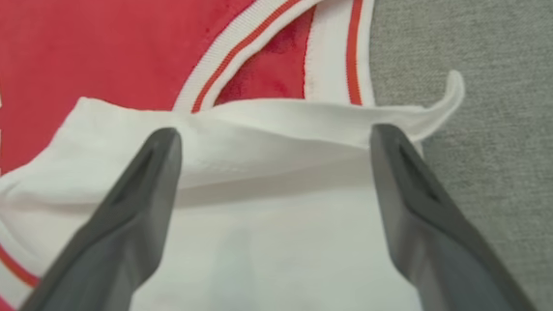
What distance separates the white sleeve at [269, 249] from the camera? Its depth is about 0.135 meters.
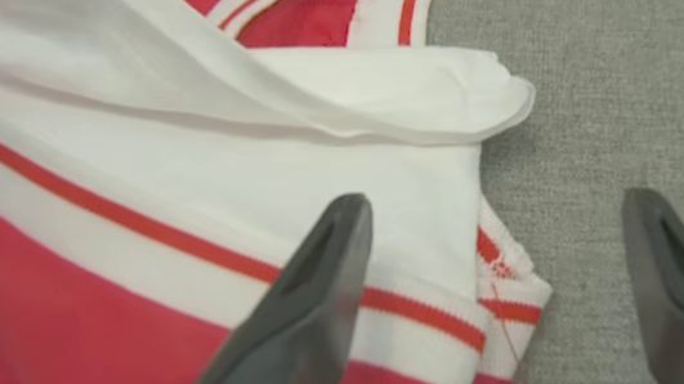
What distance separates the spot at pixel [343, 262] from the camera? Its depth is about 0.093 meters.
